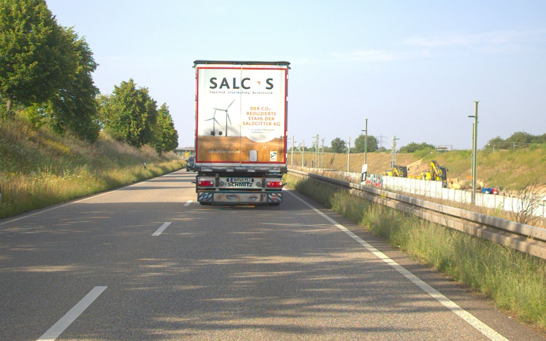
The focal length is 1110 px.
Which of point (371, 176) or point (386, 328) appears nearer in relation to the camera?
point (386, 328)

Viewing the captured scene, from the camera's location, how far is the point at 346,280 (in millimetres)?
13600

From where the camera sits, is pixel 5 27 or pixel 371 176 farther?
pixel 5 27

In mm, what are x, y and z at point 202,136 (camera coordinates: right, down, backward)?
(-1859, -878, -29015)

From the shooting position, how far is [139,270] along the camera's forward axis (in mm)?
14389

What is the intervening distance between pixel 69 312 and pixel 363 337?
2.93 meters

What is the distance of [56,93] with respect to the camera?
2370 inches

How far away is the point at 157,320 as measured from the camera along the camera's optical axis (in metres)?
10.1

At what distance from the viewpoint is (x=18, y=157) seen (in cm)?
4686

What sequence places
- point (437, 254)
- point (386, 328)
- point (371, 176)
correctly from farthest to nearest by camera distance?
point (371, 176), point (437, 254), point (386, 328)

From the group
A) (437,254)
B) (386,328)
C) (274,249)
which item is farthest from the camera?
(274,249)

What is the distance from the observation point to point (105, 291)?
12.2 metres

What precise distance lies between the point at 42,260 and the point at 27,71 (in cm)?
4444

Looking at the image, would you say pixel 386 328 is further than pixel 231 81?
No

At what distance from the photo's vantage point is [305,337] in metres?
9.30

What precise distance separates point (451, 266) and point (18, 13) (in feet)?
159

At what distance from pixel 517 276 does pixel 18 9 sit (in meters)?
51.1

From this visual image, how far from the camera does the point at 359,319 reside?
1033 cm

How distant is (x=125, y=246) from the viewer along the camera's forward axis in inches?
707

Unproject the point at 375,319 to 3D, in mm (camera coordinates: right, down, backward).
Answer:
(956, 1386, -10402)

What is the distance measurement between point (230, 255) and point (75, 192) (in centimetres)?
2061

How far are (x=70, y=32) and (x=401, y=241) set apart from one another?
45731 mm

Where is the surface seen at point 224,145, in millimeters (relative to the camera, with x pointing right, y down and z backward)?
(-1300, -665, -29443)
